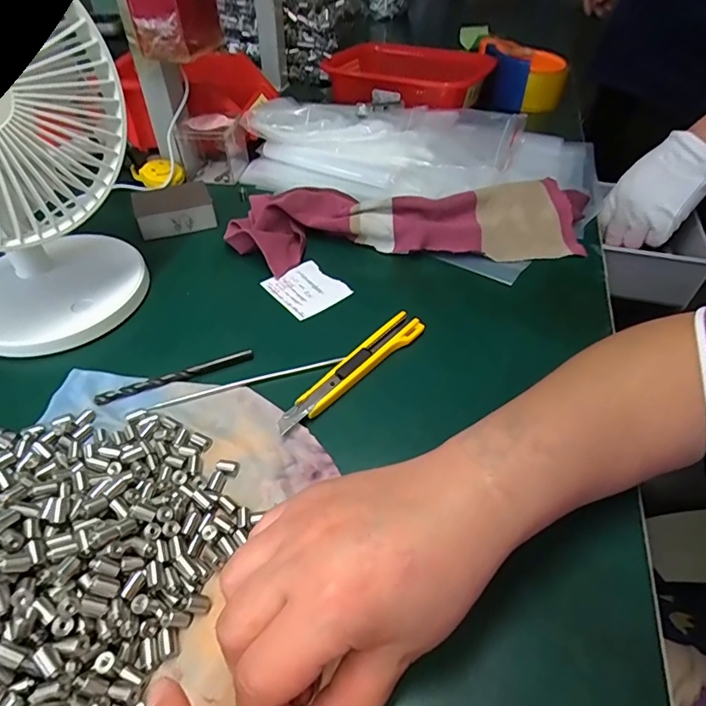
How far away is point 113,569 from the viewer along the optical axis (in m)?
0.218

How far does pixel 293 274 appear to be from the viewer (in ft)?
1.345

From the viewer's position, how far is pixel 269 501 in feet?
0.863

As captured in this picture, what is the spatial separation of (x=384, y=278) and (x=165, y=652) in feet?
1.016

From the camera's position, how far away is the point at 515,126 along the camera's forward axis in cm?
55.8

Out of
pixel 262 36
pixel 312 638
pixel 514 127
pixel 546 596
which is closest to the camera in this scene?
pixel 312 638

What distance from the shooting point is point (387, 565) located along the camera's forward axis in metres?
0.169

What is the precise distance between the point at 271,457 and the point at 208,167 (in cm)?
40.2

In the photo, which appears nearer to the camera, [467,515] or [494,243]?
[467,515]

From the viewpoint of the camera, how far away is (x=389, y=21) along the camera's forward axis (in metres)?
1.253

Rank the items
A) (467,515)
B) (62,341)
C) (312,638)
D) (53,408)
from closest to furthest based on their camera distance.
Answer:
1. (312,638)
2. (467,515)
3. (53,408)
4. (62,341)

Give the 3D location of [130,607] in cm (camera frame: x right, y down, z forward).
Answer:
(-9.8, 11.2, 21.3)

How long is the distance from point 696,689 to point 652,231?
408 millimetres

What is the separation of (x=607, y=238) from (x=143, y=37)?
1.712 feet

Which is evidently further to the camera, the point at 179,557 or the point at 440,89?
the point at 440,89

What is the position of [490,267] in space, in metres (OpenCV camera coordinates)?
(0.118, -0.073, 0.412)

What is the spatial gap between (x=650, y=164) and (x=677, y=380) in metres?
0.358

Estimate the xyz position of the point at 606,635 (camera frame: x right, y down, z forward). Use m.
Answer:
(0.116, 0.129, 0.221)

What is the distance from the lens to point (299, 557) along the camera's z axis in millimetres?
173

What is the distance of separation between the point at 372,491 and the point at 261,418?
12.8 cm

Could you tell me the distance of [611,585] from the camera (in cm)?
23.5

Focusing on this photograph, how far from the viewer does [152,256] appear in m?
0.447

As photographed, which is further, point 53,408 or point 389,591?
point 53,408
